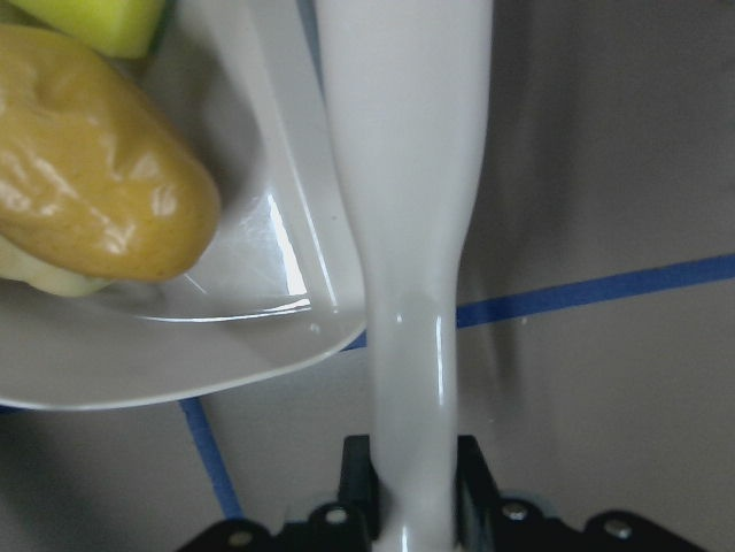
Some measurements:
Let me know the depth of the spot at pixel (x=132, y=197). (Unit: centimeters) approx. 14.0 cm
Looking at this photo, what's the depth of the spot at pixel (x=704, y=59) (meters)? approx. 0.174 m
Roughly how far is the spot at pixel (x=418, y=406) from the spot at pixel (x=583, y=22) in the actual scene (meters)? approx. 0.135 m
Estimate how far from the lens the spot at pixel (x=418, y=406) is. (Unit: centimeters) approx. 12.9 cm
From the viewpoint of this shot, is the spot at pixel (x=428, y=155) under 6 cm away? nope
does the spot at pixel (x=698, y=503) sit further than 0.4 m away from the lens nope
